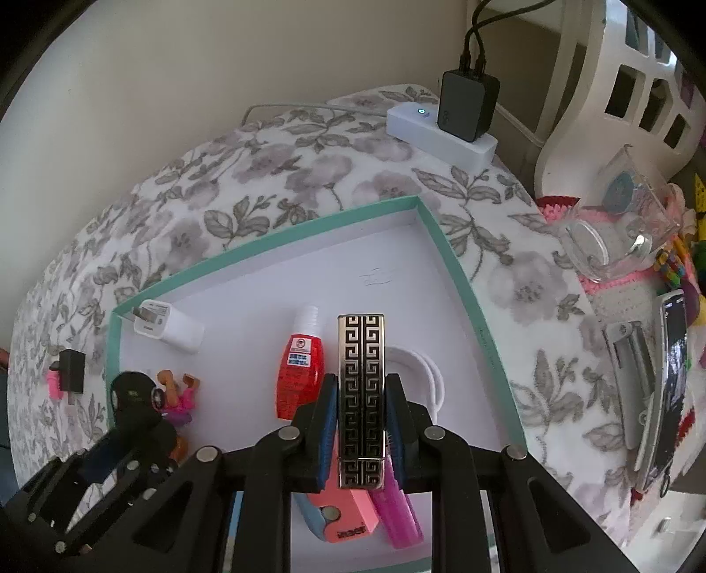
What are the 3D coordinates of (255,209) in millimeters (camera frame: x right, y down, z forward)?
(-97, -96, 232)

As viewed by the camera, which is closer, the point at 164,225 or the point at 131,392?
the point at 131,392

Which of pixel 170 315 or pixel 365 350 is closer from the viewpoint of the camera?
pixel 365 350

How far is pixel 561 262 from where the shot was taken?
18.2cm

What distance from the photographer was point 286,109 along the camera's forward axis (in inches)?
12.64

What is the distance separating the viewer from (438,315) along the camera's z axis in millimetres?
176

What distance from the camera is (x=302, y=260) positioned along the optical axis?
0.659ft

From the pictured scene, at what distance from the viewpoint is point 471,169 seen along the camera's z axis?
0.22 meters

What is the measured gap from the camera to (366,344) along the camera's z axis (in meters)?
0.12

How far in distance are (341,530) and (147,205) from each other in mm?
422

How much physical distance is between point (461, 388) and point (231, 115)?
463 mm

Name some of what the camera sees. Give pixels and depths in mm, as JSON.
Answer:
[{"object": "tall silver case", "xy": [360, 397], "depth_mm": 107}, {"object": "red bottle", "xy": [300, 374], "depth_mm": 151}, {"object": "white power strip", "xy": [441, 132], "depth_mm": 210}, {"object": "pink eraser block", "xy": [349, 516], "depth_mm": 117}, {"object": "bright pink stick", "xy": [399, 516], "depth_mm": 123}, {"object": "black charger", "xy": [468, 106], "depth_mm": 168}]

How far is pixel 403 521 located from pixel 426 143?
315 millimetres

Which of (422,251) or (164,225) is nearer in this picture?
(422,251)

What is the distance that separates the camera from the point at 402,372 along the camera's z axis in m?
0.16

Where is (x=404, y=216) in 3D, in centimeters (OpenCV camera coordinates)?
(3.5, -7.1, 19.3)

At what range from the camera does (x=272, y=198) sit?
0.23 m

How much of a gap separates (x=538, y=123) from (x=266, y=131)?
1.145ft
